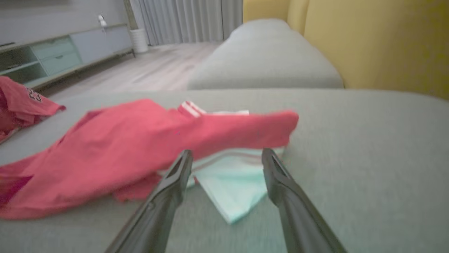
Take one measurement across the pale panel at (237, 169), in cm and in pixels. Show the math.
True size ~ 6.9 cm
Edge pixels: (211, 200), (255, 149)
Apparent size = sqrt((255 - 211)**2 + (200 - 149)**2) = 67 px
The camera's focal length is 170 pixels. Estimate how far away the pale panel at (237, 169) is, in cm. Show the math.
Depth = focal length * true size / apparent size = 170 * 6.9 / 67 = 17.5 cm
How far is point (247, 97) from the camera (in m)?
0.36
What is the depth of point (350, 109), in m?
0.29
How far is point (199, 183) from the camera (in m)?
0.19
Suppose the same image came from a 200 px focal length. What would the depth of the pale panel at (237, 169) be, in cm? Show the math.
Depth = focal length * true size / apparent size = 200 * 6.9 / 67 = 20.6 cm
